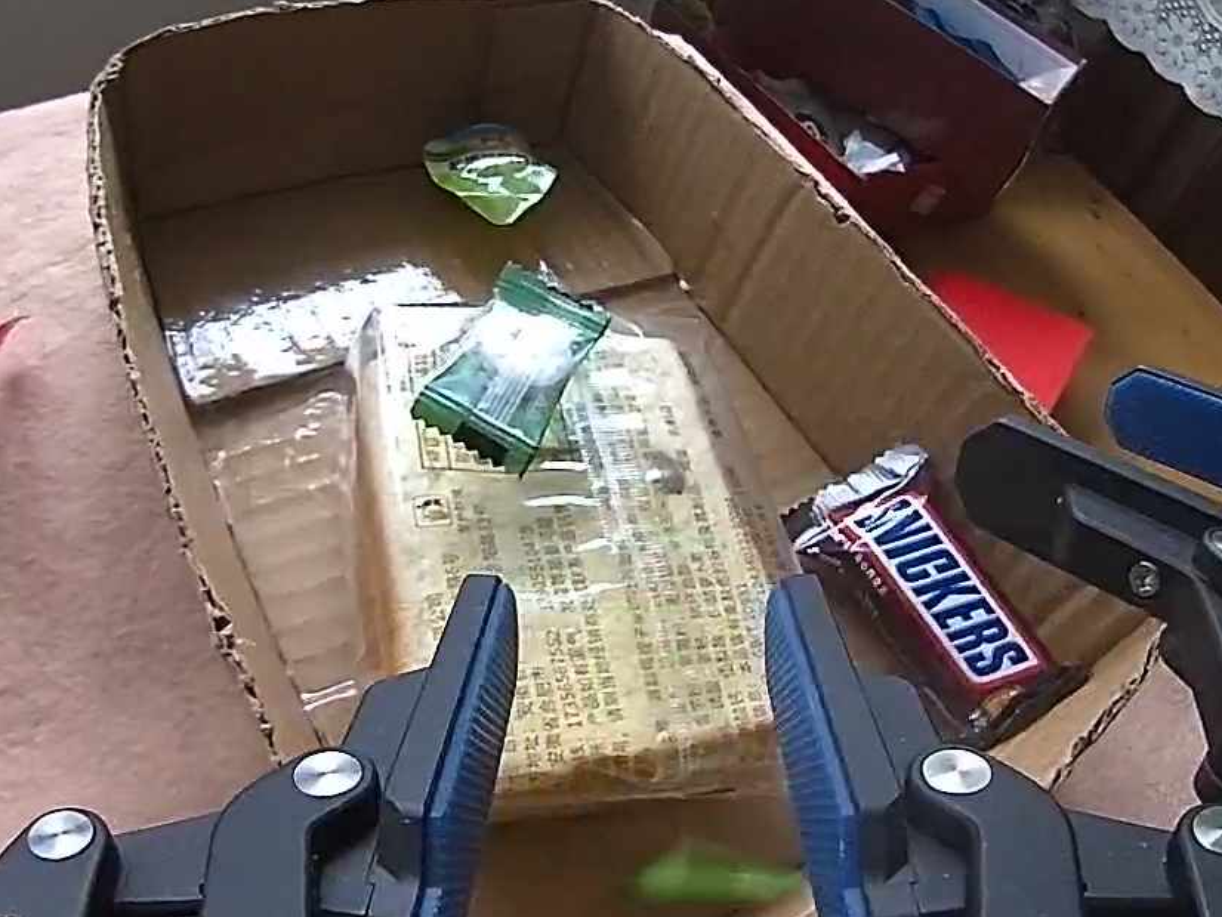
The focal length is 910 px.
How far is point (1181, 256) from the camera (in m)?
1.24
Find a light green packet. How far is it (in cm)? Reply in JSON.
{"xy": [490, 166], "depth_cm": 26.6}
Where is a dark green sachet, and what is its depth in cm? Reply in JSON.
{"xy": [509, 374], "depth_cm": 17.7}
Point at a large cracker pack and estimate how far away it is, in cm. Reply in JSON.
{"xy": [570, 567], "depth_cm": 16.0}
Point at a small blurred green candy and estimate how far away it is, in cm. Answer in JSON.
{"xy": [710, 874], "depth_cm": 15.6}
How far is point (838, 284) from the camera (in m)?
0.24
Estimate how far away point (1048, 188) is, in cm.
98.1
